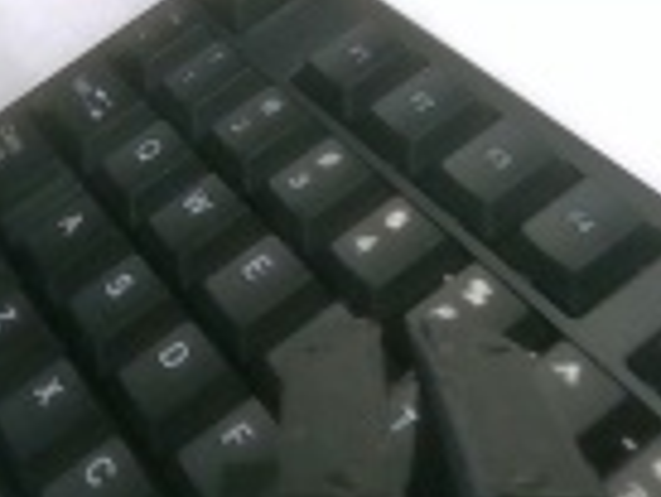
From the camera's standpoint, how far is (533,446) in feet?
0.251

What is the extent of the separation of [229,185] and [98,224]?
0.93 inches

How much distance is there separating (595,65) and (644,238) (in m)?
0.064

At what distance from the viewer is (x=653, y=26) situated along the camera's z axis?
210 mm

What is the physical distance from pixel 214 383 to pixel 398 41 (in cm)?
7.3

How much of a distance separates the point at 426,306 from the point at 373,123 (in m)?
0.041

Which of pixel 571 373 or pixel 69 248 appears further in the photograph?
pixel 69 248

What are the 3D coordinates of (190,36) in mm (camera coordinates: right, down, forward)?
(-27, -41, 207)

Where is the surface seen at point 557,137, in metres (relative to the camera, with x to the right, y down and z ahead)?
(0.036, -0.017, 0.171)

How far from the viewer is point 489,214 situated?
6.37 inches

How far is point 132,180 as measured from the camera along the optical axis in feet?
0.608

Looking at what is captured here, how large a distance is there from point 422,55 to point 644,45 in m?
0.048

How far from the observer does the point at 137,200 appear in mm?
183

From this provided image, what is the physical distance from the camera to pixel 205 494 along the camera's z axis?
142mm

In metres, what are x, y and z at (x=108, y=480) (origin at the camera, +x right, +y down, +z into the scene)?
(-0.032, 0.034, 0.149)

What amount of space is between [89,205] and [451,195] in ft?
0.208

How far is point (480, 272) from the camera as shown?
6.07 inches

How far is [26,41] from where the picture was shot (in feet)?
0.833

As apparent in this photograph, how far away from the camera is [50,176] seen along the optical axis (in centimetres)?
19.4
